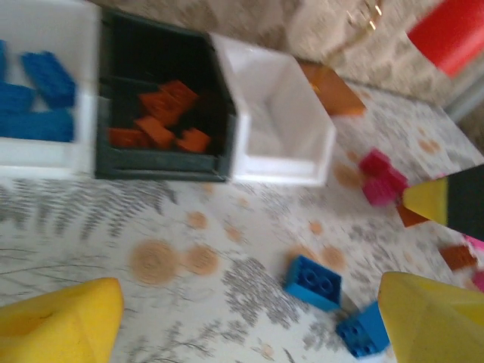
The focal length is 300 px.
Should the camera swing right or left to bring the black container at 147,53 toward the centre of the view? Left.
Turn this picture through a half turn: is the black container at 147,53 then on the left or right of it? Right.
